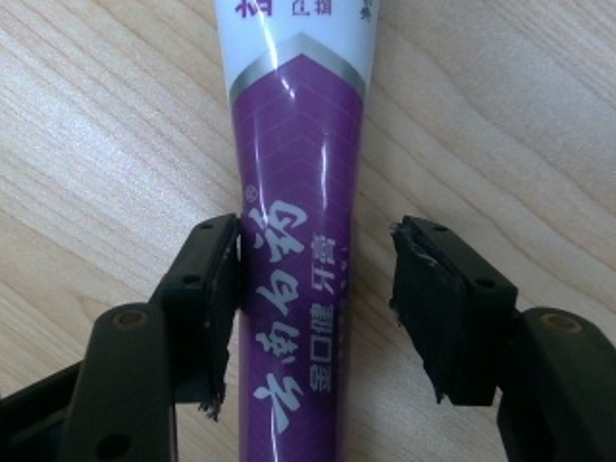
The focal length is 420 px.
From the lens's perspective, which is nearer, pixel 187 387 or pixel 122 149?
pixel 187 387

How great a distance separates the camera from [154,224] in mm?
118

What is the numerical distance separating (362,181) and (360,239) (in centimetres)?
1.6

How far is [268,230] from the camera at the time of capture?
0.077m

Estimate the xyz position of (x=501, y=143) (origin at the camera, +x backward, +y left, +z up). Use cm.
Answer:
(-11.2, -5.0, 2.3)

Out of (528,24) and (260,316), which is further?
(528,24)

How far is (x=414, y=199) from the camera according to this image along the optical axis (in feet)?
0.379

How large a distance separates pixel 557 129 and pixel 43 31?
0.449ft

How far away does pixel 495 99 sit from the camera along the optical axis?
4.31 inches

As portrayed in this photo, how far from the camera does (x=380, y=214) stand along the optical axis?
11.7 cm

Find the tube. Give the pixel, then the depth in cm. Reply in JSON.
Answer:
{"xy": [299, 193], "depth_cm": 7.5}

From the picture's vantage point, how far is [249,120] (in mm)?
76

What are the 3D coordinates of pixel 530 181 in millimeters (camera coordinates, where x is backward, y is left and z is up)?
(-114, -58, 13)

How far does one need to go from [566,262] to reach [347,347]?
0.073 m

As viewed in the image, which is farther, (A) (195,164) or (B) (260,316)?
(A) (195,164)

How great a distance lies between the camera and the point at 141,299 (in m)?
0.124

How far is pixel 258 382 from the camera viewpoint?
0.083 m

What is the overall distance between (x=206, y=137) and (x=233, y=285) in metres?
0.048
